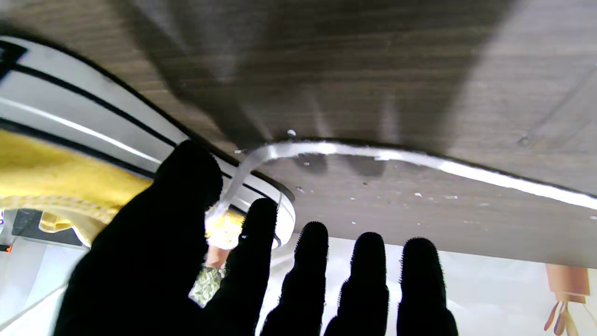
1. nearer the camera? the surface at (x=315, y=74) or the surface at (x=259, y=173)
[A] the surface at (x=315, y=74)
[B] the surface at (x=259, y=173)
A
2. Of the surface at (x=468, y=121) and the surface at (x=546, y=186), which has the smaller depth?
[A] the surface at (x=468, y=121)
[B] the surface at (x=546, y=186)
A
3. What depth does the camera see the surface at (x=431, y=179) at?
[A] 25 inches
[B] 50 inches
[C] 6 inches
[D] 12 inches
C
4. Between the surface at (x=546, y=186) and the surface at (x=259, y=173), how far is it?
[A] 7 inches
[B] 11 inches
A
